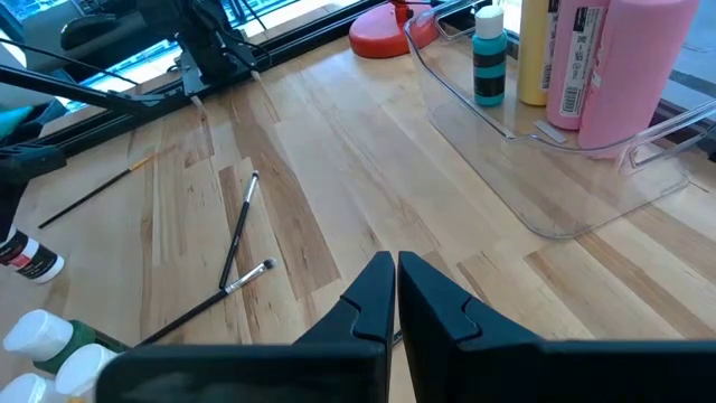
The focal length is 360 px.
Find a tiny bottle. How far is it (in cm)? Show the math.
Pixel: (488, 38)
Edges: (473, 55), (505, 55)
Apparent size = 505 - 473 = 32 px
Real size ~ 3.2 cm
Depth = focal length * real size / apparent size = 360 * 3.2 / 32 = 36.0 cm
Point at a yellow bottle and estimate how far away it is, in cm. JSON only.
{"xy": [538, 24], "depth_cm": 33.2}
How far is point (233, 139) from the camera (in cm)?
50.0
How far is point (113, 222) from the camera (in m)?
0.441
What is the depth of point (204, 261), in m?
0.362
